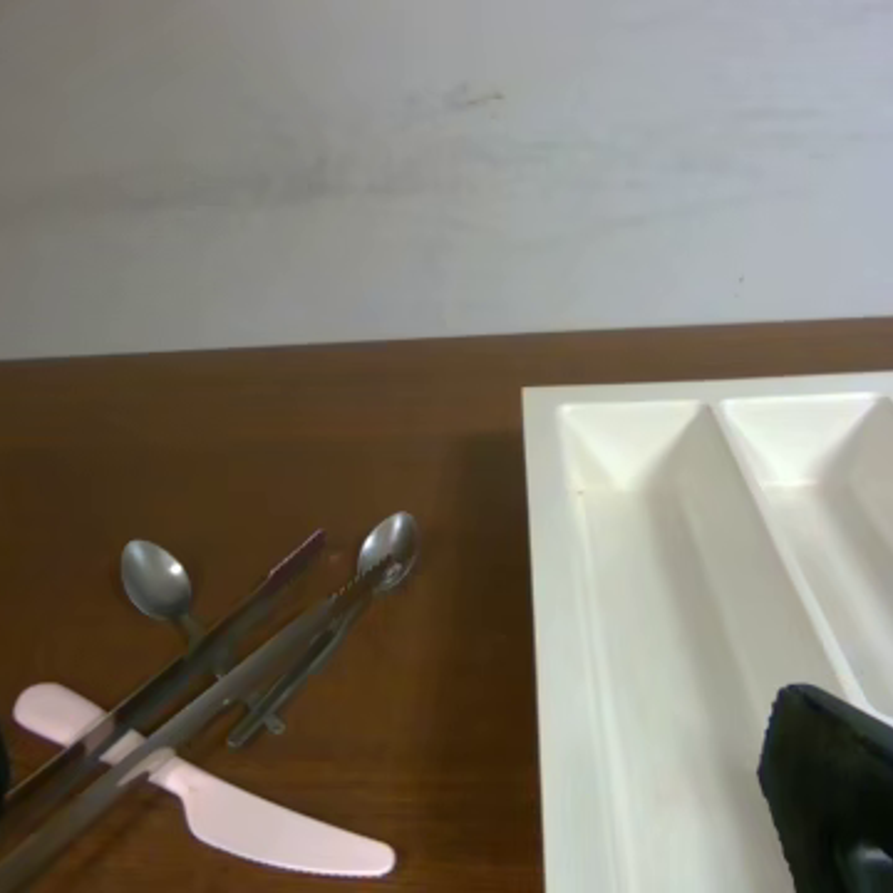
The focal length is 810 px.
Q: Based on the wrist camera image, which vertical direction must the end effector shift to point directly at the pale pink plastic knife at pixel (x=241, y=822)?
Answer: Down
From the jaws, how far left or right is the pale pink plastic knife at pixel (x=241, y=822)?
Answer: Left by 5.0 cm
Estimate depth: the pale pink plastic knife at pixel (x=241, y=822).
Answer: 27.3 cm
